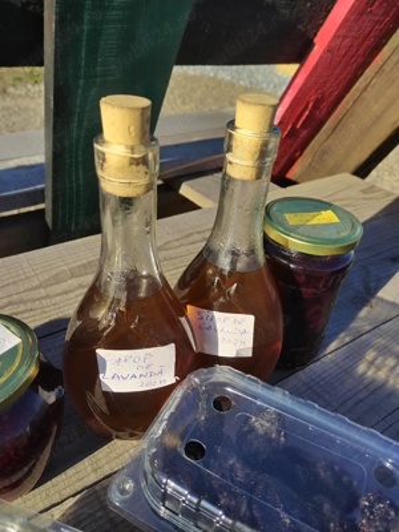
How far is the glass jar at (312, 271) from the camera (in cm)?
38.8
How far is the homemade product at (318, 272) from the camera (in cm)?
38.8
